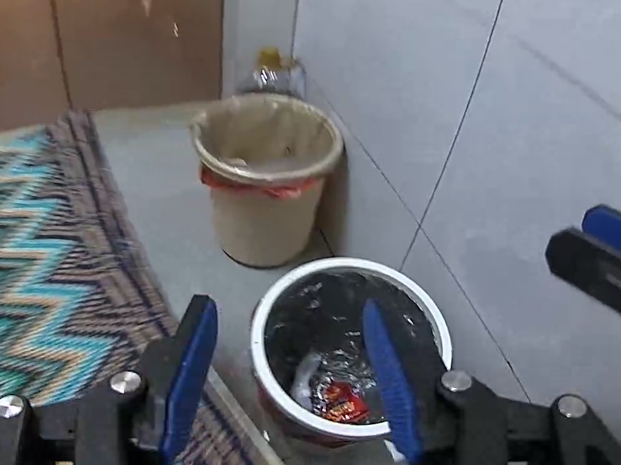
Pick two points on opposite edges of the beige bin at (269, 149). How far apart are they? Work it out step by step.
Real size: about 34.0 cm
Edge pixels: (256, 93), (296, 254)
Size in the image = sqrt((296 - 256)^2 + (254 - 93)^2) = 166 px
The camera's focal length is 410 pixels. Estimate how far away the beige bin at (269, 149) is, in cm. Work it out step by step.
Distance = focal length * real size / size in the image = 410 * 34.0 / 166 = 84.0 cm
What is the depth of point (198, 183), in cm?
100.7
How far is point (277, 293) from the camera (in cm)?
48.6
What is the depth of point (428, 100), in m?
0.487
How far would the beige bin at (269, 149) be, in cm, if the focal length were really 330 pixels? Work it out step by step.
Distance = focal length * real size / size in the image = 330 * 34.0 / 166 = 67.6 cm
